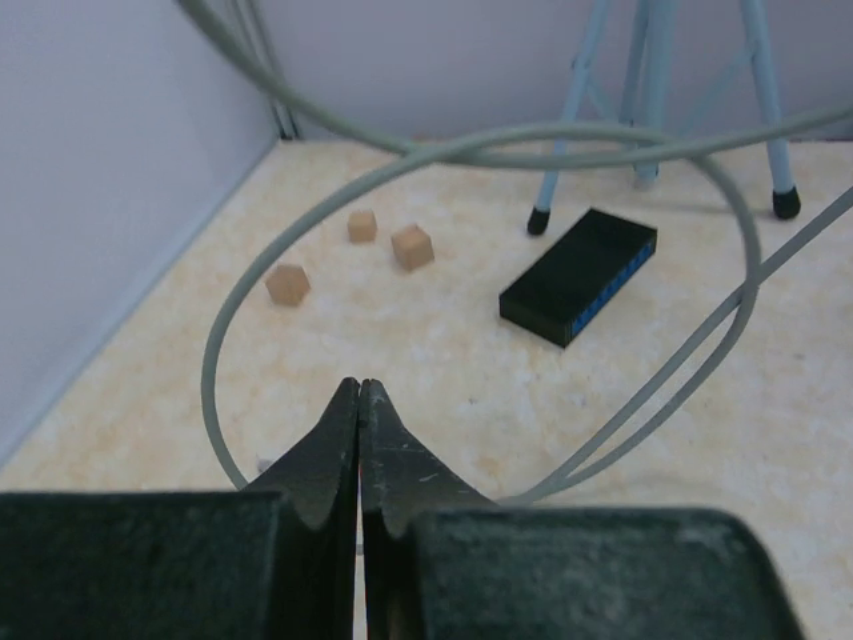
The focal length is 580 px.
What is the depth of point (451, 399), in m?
0.464
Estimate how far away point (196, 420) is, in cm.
51.6
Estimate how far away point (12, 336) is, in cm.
56.5
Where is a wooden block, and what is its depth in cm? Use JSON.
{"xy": [287, 283], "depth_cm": 58.0}
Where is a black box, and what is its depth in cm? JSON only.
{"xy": [565, 287], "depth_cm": 48.3}
